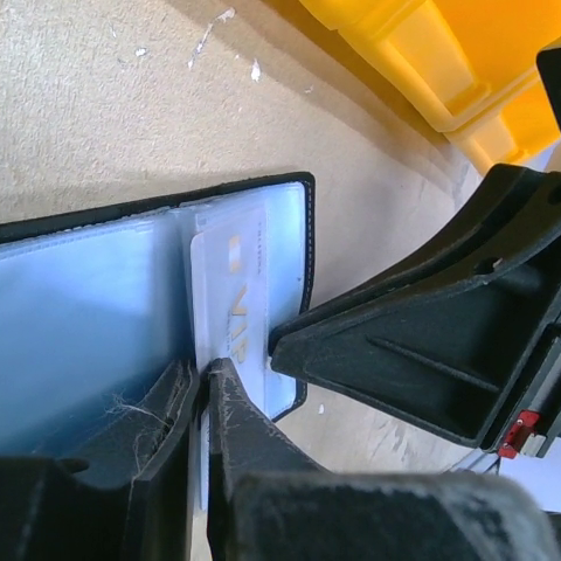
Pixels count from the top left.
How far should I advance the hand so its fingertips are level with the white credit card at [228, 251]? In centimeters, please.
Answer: 3.5 cm
